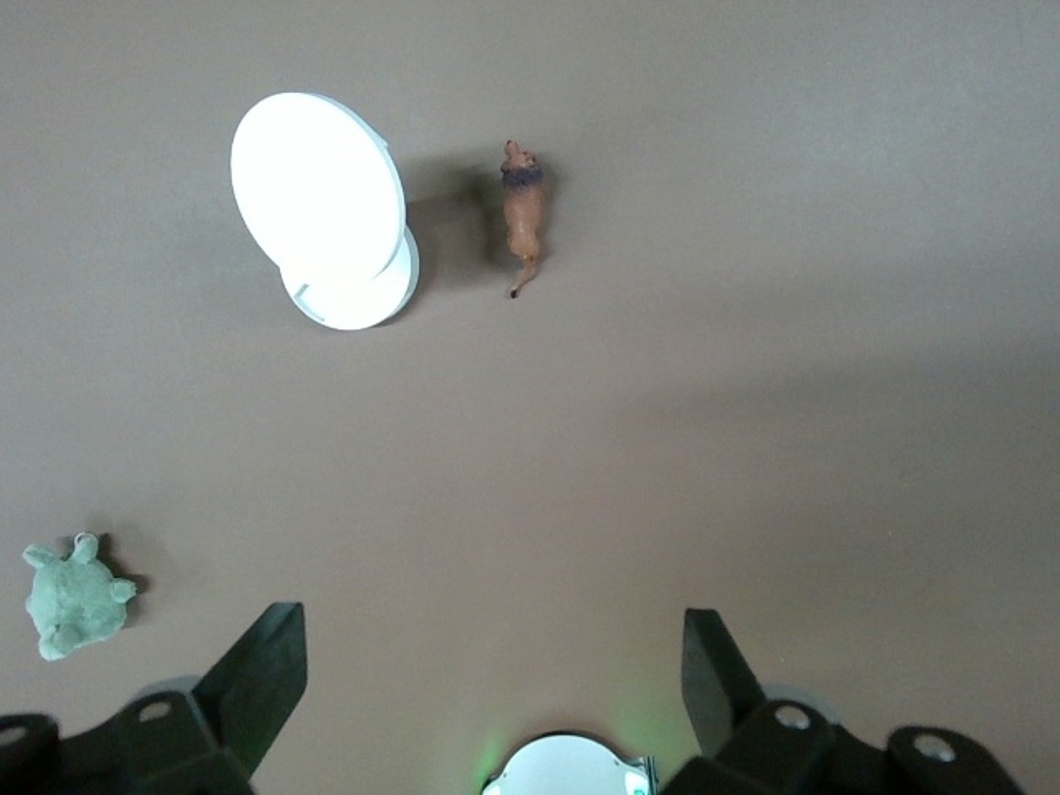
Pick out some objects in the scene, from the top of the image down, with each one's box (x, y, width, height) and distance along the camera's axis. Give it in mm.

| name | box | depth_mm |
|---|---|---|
| white dome device | [230, 93, 189, 237] | 380 |
| brown toy animal | [500, 141, 45, 157] | 508 |
| mint green plush toy | [23, 533, 113, 128] | 628 |

